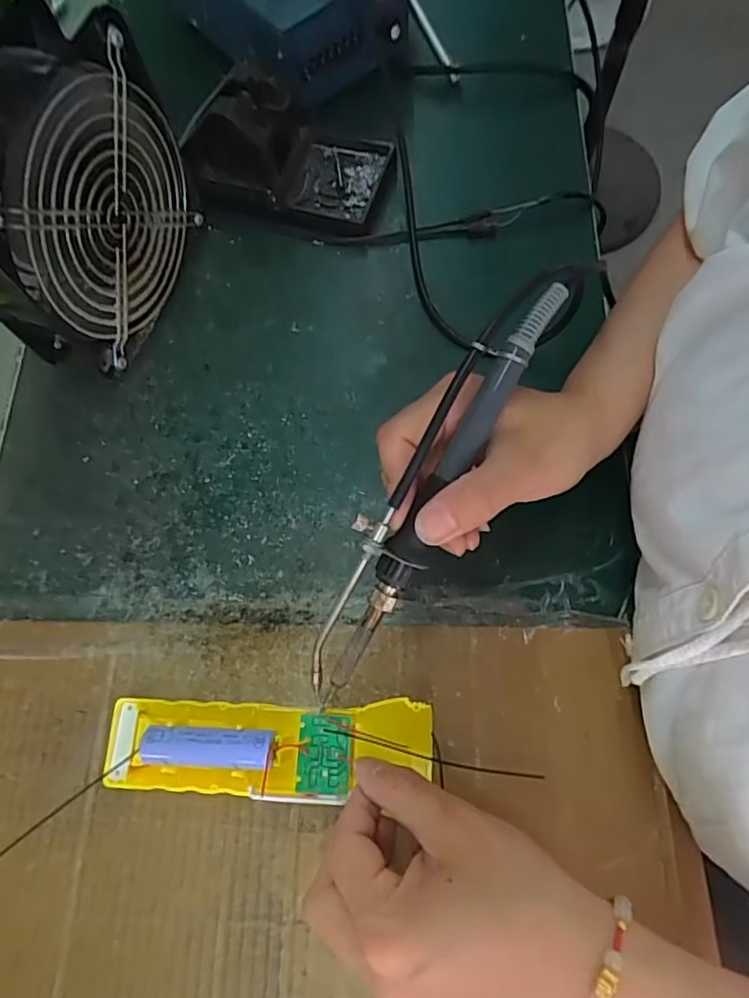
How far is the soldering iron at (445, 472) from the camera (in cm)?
26.2
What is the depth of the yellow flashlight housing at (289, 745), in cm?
28.4
